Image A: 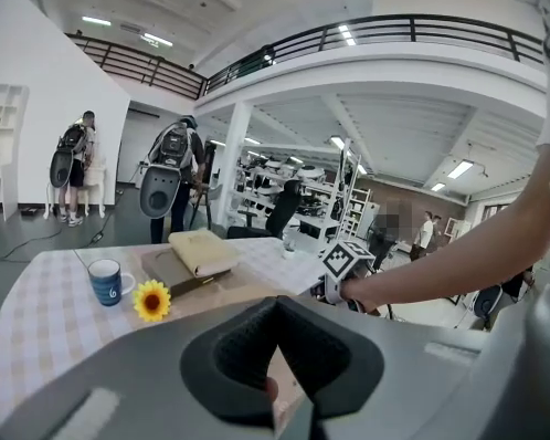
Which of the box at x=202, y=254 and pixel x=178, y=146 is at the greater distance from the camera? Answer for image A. Pixel x=178, y=146
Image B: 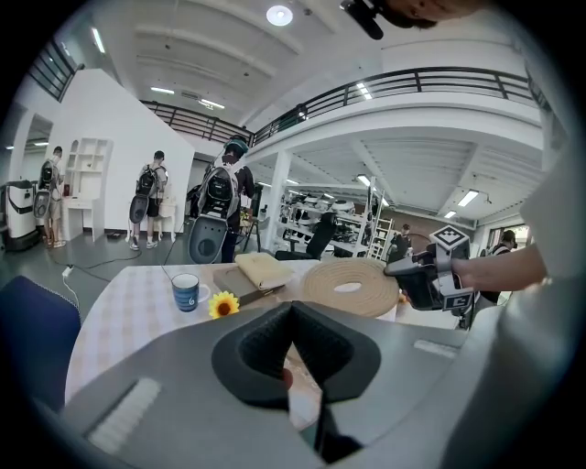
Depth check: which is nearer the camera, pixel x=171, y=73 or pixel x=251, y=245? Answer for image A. Pixel x=251, y=245
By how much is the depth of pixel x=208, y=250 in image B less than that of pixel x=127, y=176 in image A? 2.72m
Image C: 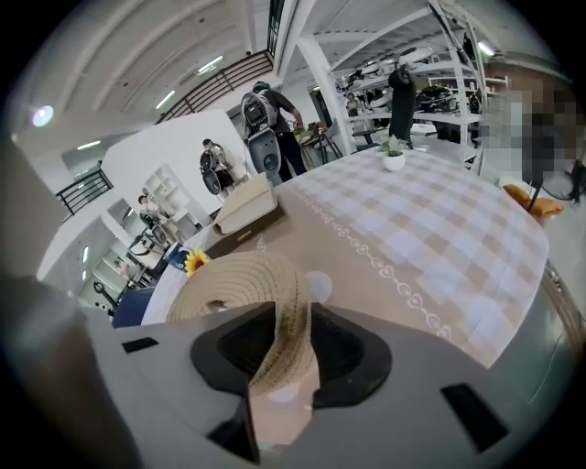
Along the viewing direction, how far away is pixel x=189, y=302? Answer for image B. 0.30m
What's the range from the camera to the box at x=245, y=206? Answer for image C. 0.29m
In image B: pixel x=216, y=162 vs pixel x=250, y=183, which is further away Pixel x=250, y=183
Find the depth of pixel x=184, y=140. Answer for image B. 2.19m
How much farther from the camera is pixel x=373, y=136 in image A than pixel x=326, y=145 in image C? 1.04m
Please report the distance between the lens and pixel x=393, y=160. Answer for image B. 2.46m
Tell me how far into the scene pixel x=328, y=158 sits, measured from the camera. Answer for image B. 3.40m
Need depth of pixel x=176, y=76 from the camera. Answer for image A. 3.23m
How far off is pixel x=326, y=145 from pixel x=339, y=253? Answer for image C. 2.54m
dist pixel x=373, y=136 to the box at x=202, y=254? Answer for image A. 4.12m
